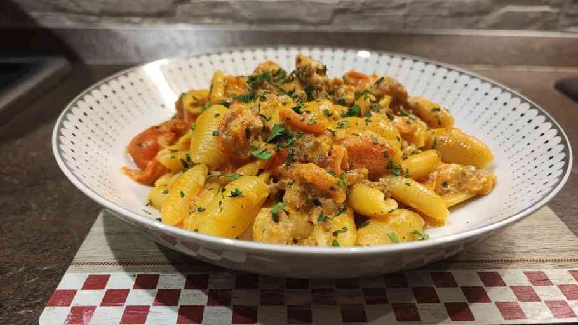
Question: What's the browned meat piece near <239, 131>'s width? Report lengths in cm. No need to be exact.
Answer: 2 centimetres

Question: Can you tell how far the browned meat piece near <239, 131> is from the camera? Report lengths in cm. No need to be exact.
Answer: 27 centimetres

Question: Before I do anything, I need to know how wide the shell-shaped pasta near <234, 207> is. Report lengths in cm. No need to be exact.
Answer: 2 centimetres

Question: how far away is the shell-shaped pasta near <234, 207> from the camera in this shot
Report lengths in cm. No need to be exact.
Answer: 24 centimetres

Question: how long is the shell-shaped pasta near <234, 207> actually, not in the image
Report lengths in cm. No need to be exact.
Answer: 3 centimetres

